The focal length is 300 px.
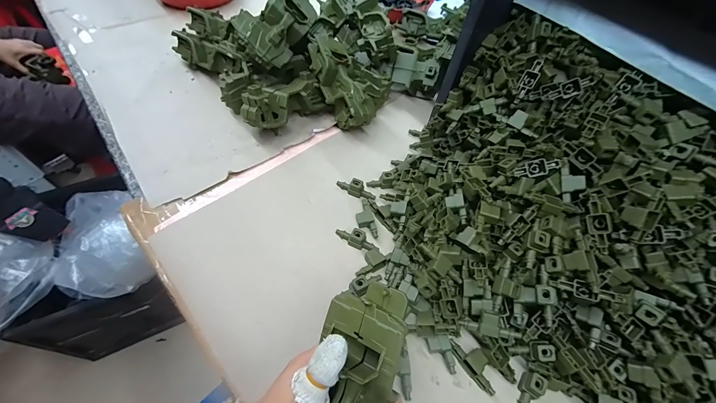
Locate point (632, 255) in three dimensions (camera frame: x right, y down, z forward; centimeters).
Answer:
(30.4, 6.0, 33.7)

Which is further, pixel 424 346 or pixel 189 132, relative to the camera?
pixel 189 132

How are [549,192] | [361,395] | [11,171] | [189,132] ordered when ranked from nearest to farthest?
[361,395], [549,192], [189,132], [11,171]

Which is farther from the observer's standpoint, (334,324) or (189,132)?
(189,132)

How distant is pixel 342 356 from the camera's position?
0.255m

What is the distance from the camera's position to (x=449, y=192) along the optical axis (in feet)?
1.476

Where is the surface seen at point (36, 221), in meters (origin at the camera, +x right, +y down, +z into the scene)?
(-0.819, 0.052, 0.773)

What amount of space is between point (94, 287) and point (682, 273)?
3.287ft

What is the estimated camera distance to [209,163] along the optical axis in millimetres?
526

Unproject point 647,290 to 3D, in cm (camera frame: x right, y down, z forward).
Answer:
(33.3, 10.2, 34.9)

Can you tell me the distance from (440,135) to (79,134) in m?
1.106

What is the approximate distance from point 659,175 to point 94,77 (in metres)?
1.004

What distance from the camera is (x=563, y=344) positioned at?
347 millimetres

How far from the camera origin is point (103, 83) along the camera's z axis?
65.9 cm

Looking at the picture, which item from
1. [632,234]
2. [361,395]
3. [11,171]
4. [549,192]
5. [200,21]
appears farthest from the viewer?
[11,171]

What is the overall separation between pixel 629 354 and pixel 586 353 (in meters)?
0.045

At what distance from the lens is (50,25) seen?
774 mm

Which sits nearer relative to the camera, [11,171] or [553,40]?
[553,40]

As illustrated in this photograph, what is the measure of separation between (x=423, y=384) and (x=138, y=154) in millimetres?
579

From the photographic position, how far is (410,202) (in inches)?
17.76

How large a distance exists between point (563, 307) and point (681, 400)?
138mm

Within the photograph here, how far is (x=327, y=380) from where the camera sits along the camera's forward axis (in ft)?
0.817

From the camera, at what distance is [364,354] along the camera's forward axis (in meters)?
0.286
